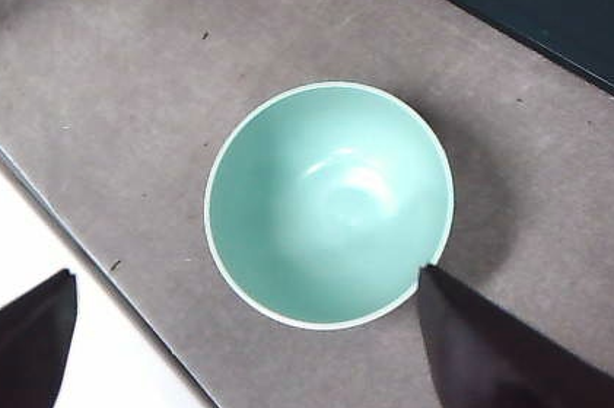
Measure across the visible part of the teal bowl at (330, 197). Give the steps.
Real size ≈ 11.9 cm
Edges: (253, 306), (403, 102)
Apparent size = √((403 − 253)² + (306 − 102)²) = 253 px
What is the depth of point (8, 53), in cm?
49.5
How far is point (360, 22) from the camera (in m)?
0.399
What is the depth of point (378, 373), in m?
0.327
